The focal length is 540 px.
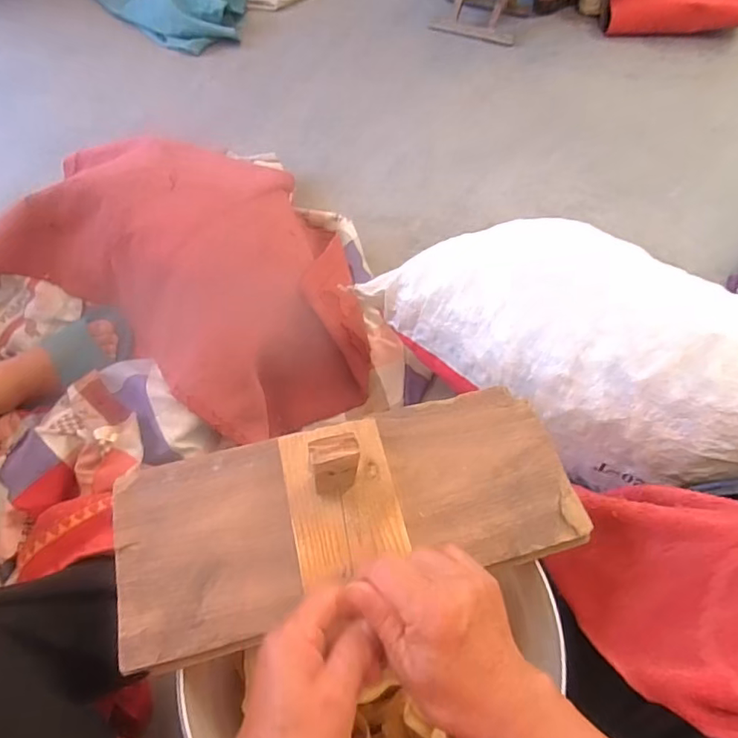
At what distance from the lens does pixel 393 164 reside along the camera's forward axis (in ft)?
3.877

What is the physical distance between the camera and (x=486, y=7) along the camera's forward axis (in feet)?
4.991

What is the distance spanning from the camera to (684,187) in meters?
1.196

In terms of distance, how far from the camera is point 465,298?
0.726 meters

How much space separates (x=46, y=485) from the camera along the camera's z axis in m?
0.677

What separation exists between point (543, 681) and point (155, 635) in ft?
0.915

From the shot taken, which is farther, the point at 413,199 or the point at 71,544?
the point at 413,199

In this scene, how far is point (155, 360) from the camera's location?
767 millimetres

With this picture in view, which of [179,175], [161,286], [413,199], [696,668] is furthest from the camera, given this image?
[413,199]

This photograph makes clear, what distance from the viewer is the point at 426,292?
757mm

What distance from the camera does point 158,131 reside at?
1.226m

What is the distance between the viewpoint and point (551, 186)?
1182 mm

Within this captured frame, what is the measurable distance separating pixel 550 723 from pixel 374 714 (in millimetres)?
259

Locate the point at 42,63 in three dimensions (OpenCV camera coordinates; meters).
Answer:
(-0.804, -0.752, 1.340)

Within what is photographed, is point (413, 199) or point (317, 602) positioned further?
point (413, 199)

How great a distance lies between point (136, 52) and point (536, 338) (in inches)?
51.95

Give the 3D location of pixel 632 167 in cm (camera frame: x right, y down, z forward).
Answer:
(60.1, -46.0, 123.8)

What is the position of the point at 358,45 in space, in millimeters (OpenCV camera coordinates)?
(-28, -848, 1423)

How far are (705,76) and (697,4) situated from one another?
0.188 metres

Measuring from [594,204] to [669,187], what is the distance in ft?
0.644

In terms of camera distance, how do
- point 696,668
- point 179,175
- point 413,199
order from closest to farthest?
point 696,668 < point 179,175 < point 413,199

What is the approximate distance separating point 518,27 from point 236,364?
1346 mm

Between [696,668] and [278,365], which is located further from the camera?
[278,365]
